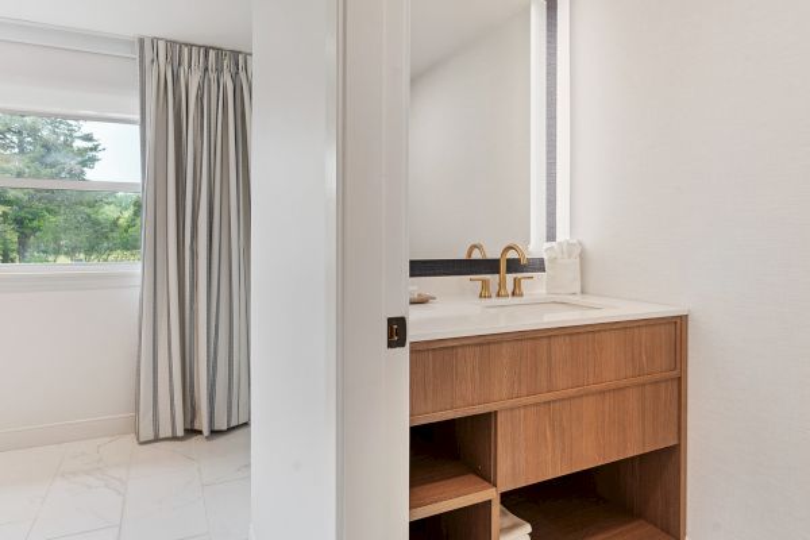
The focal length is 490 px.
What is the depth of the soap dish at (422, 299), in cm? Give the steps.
Opposite edges: (409, 298), (435, 298)
Physical span ~ 9.6 cm
Apparent span = 435 - 409 = 26 px
Depth = focal length * physical span / apparent span = 490 * 9.6 / 26 = 180.9 cm
